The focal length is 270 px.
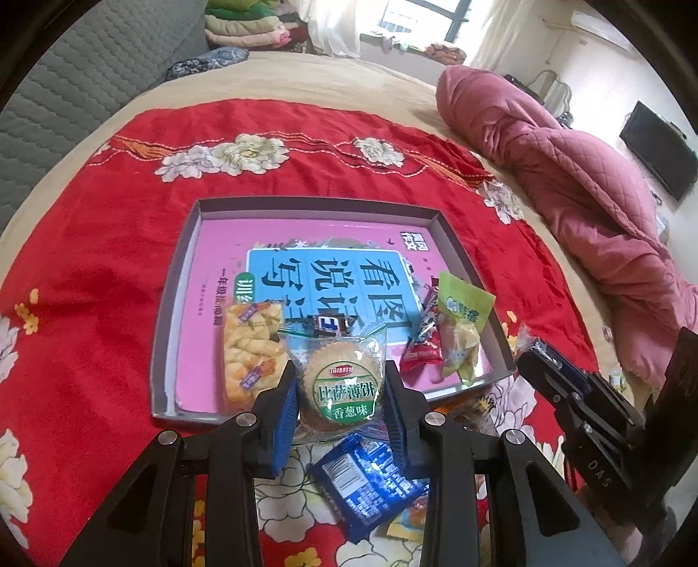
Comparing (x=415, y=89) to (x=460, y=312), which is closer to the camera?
(x=460, y=312)

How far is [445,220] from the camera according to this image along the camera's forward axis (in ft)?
1.04

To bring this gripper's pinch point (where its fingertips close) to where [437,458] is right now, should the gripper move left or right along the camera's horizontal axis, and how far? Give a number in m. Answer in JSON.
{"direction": "right", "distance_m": 0.025}

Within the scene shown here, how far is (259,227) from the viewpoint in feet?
0.92

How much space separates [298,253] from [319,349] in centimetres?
18.0

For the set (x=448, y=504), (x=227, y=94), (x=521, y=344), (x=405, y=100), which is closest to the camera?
(x=448, y=504)

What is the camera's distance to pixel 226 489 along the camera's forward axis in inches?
1.82

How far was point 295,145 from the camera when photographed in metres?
0.38

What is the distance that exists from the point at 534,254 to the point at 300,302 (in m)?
0.44

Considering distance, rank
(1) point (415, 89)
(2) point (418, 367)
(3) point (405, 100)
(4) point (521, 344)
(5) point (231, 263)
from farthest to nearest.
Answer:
1. (1) point (415, 89)
2. (3) point (405, 100)
3. (5) point (231, 263)
4. (2) point (418, 367)
5. (4) point (521, 344)

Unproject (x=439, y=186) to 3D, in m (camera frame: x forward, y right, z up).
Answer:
(0.406, 0.161, 0.189)

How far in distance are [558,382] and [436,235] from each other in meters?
0.25

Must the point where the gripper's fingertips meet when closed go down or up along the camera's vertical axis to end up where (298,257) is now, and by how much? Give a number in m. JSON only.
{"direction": "up", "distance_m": 0.076}

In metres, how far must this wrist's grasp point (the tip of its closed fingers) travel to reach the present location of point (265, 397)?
0.05

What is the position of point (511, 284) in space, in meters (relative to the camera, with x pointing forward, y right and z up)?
(0.315, 0.228, 0.020)

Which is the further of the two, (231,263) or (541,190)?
(541,190)

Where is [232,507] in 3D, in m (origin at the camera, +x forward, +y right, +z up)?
(0.042, -0.024, -0.045)

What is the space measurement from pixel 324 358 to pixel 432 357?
0.13 m

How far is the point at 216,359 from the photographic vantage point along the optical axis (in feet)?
0.63

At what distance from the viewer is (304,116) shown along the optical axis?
0.45 metres

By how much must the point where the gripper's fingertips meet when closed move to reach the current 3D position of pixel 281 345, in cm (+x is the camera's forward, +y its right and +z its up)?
(5.2, -4.3, 0.2)

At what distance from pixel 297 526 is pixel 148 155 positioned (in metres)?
0.52

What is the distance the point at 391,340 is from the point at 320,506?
0.15 meters

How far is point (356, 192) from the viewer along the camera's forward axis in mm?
345

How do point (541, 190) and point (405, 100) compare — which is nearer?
point (541, 190)

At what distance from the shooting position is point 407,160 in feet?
1.43

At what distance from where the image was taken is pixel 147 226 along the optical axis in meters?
0.24
